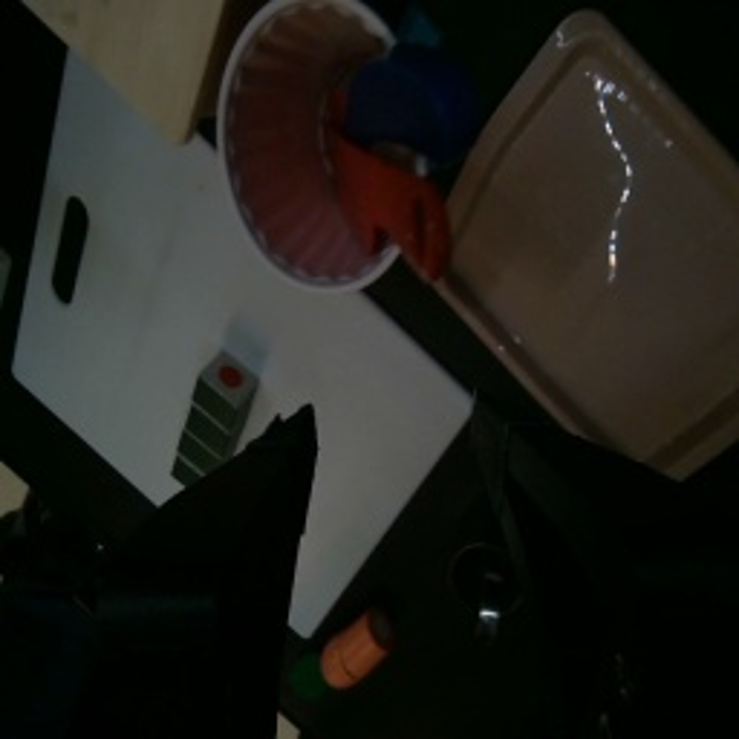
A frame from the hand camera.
[request] Can you tell how far the surface at (720, 347) is from the camera in centimetres? Answer in JSON.
[reply] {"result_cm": 27.6}
[request] Please tell me the depth of the pink plate at (622, 232) as seen from the camera. (in centimetres) Answer in JSON.
[reply] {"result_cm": 27.0}
[request] Is the surface at (451, 197) in front of the surface at (382, 526), as seen from the camera? Answer in JSON.
[reply] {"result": true}
[request] Say whether the surface at (541, 209) sits closer to the lens than the surface at (114, 373) does. Answer in JSON.
[reply] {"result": true}
